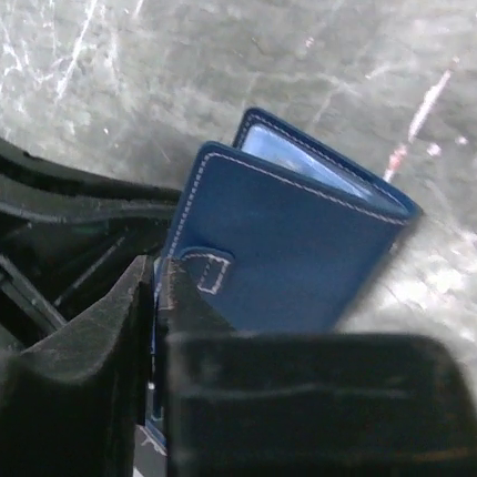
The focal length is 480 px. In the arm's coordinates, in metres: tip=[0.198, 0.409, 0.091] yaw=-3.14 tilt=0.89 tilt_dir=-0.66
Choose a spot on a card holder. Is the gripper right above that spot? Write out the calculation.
Card holder: at (290, 224)
Spot straight below the gripper: (234, 234)
Error right in the image ~ 0.014 m
Error up in the image ~ 0.003 m
Image right, in the arm's axes = (cos(yaw), sin(yaw)) = (cos(-3.14), sin(-3.14)) = (-1.000, -0.002)
Image up, in the arm's axes = (-sin(yaw), cos(yaw)) = (0.002, -1.000)
Move = error right * image right + error up * image up = 0.014 * (-1.000, -0.002) + 0.003 * (0.002, -1.000) = (-0.014, -0.003) m
Goal = tip + move = (0.198, 0.409) + (-0.014, -0.003) = (0.184, 0.406) m
Length of the move = sqrt((-0.014)**2 + (-0.003)**2) = 0.014 m
Lined up (within 0.02 m)? 0.014 < 0.02, so yes
